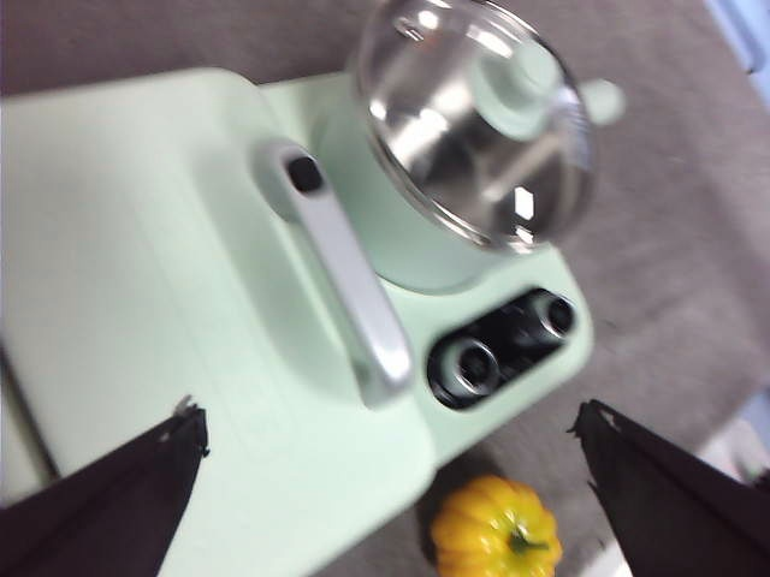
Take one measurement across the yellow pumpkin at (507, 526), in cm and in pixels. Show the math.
True size: about 8.1 cm
Edge pixels: (431, 526), (556, 526)
Size in the image = 556 - 431 = 125 px
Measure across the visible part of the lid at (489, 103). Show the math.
True size: about 10.4 cm
Edge pixels: (388, 173), (556, 58)
Size in the image = sqrt((556 - 388)^2 + (173 - 58)^2) = 204 px
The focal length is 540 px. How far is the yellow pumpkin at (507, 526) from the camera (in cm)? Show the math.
Depth = focal length * true size / size in the image = 540 * 8.1 / 125 = 35.0 cm
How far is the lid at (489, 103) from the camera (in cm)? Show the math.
Depth = focal length * true size / size in the image = 540 * 10.4 / 204 = 27.5 cm
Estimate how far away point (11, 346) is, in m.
0.236
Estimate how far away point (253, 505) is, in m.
0.253
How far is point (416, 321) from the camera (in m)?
0.357
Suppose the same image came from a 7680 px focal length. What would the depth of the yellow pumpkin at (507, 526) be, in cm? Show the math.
Depth = focal length * true size / size in the image = 7680 * 8.1 / 125 = 497.7 cm
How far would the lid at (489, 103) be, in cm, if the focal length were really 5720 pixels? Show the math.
Depth = focal length * true size / size in the image = 5720 * 10.4 / 204 = 291.6 cm
